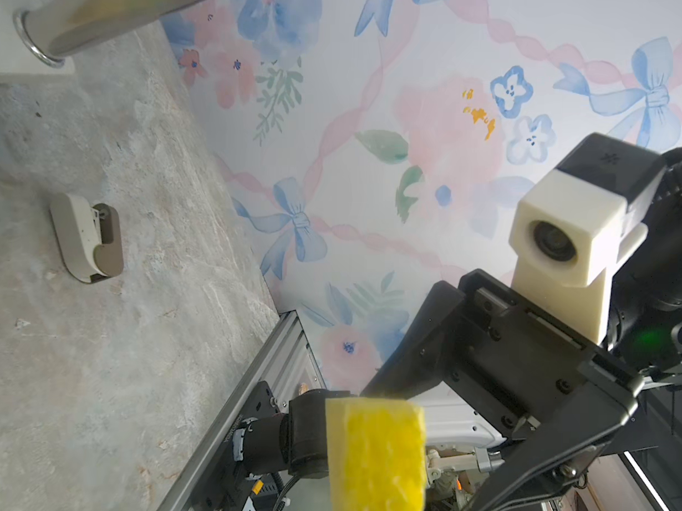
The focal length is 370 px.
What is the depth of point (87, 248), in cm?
29.6
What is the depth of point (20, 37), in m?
0.23
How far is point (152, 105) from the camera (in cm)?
45.1
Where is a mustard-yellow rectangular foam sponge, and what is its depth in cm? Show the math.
Position in the image: (375, 431)
Opposite edges: (332, 508), (423, 504)
Span in the image = sqrt((423 - 332)^2 + (508 - 504)^2) = 91 px
Actual span: about 1.8 cm
Depth = focal length * actual span / span in the image = 370 * 1.8 / 91 = 7.3 cm
